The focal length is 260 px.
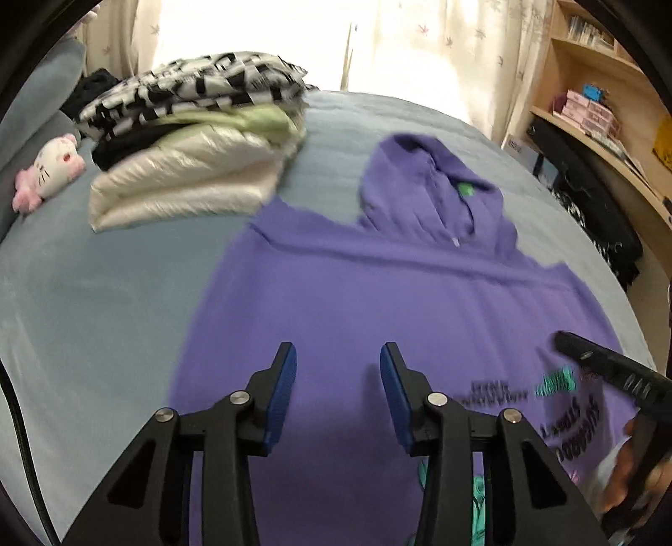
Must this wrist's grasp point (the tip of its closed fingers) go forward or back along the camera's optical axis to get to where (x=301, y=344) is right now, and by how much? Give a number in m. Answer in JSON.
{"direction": "forward", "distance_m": 0.025}

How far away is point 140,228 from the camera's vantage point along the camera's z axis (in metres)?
0.236

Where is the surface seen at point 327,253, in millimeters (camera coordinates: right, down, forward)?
(-6, -26, 208)

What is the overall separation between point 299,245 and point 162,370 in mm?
144

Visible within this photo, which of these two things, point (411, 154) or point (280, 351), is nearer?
point (280, 351)

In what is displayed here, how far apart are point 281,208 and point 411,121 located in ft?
2.084

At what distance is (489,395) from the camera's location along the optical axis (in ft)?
0.463

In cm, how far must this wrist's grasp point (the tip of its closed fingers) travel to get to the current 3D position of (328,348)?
2.7

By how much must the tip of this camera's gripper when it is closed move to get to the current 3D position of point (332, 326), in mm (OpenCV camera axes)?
(-1, -8, 36)

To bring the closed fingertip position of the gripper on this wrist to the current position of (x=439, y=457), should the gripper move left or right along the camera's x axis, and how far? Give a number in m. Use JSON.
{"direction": "right", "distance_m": 0.028}

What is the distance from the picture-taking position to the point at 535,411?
0.134 meters

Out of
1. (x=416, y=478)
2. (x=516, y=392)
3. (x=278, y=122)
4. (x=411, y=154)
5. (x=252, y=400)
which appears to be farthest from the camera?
(x=411, y=154)

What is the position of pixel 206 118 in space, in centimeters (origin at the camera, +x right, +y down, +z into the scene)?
(-13.2, -17.2, 20.2)

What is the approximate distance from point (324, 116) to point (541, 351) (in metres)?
0.616

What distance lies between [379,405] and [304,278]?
103 mm

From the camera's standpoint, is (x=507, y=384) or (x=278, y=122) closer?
(x=507, y=384)

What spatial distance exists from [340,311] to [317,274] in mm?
36

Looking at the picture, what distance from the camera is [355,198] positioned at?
1.004 feet

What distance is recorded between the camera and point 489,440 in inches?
2.43

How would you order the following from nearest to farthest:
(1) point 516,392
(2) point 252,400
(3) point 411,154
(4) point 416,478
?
(2) point 252,400, (4) point 416,478, (1) point 516,392, (3) point 411,154

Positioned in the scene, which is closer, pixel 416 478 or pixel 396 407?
pixel 396 407

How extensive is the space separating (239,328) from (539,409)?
228mm

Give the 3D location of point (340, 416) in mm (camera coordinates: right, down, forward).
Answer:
(3, 72, 131)

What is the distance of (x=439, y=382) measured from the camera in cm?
14.7

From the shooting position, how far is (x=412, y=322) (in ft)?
0.572

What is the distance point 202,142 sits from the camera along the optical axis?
205 millimetres

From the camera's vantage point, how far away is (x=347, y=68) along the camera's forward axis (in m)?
0.784
